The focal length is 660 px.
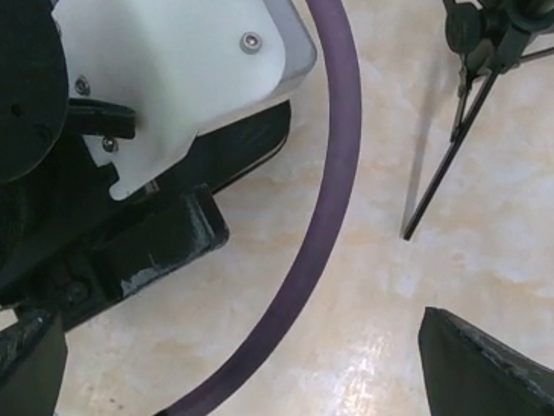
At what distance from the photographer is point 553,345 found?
35.2 centimetres

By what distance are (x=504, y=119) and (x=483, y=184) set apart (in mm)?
39

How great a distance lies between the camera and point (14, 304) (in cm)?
24.0

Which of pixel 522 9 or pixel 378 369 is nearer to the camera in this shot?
pixel 522 9

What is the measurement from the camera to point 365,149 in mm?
362

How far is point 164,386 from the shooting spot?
1.112ft

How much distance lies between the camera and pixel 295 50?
0.588ft

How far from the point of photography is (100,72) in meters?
0.176

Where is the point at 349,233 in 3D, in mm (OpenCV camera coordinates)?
(39, 14, 356)

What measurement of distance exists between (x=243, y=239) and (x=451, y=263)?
0.113 metres

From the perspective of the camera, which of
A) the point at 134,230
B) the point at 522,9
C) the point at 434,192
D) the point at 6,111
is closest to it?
the point at 6,111

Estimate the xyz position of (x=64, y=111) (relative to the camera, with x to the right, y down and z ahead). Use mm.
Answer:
(-42, -19, 128)

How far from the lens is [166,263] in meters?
0.222

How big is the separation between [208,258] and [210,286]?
0.015 meters

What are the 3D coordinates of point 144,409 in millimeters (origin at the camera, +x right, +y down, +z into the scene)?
(-69, 105, 337)

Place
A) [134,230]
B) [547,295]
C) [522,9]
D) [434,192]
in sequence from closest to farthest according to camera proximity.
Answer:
[134,230]
[522,9]
[434,192]
[547,295]

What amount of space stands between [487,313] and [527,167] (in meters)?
0.083

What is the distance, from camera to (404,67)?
370 millimetres

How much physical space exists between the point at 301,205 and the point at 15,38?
24.5 centimetres

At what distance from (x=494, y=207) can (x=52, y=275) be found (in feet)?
0.781

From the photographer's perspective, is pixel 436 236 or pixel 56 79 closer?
pixel 56 79

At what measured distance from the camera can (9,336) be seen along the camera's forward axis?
11.6 centimetres
